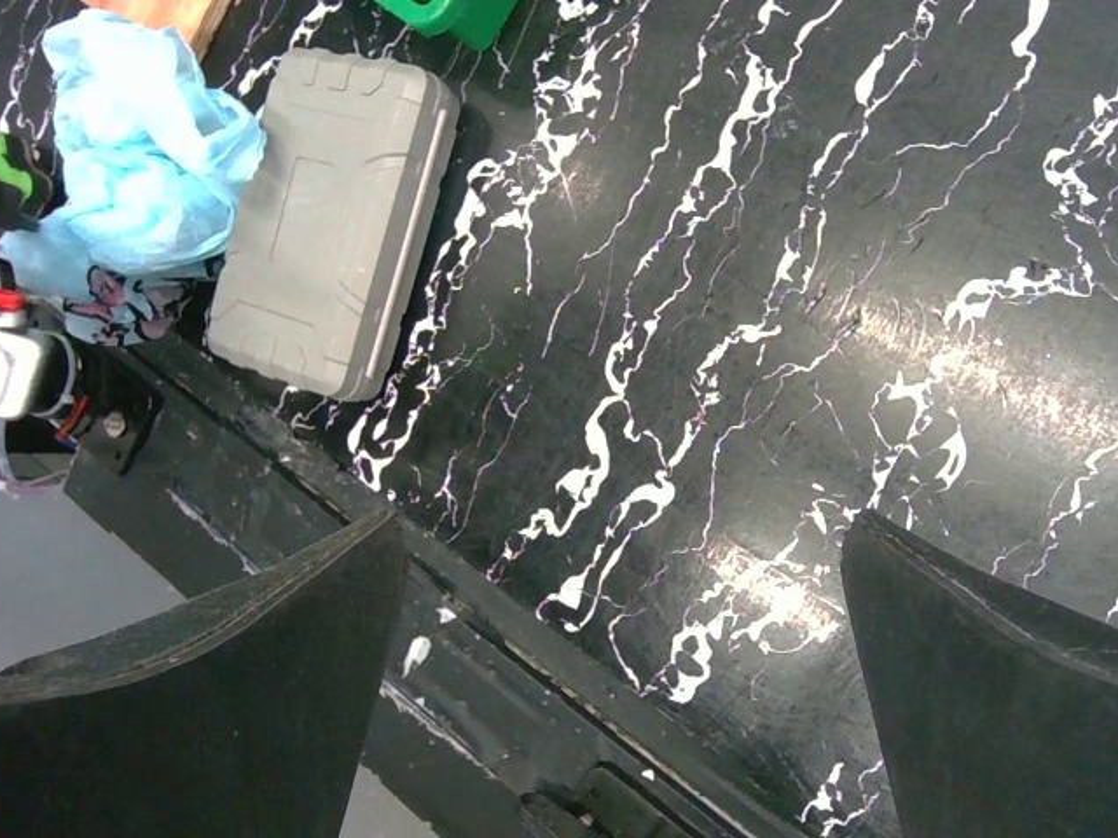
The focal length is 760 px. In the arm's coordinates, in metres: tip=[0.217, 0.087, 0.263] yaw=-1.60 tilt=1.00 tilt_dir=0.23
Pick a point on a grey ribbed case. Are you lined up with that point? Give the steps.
Grey ribbed case: at (336, 219)
Spot straight below the gripper: (803, 500)
Offset right in the image: about -0.258 m
Offset up in the image: about 0.165 m
Image right, in the arm's axes = (cos(yaw), sin(yaw)) = (cos(-1.60), sin(-1.60)) = (-0.029, -1.000)
Image up, in the arm's axes = (-sin(yaw), cos(yaw)) = (1.000, -0.029)
Move = offset right * image right + offset up * image up = -0.258 * (-0.029, -1.000) + 0.165 * (1.000, -0.029) = (0.172, 0.253) m
Target = tip + move = (0.217, 0.087) + (0.172, 0.253) = (0.389, 0.340) m
Distance to move = sqrt(0.172^2 + 0.253^2) = 0.306 m
Lined up (within 0.02 m)? 0.306 >= 0.02, so no
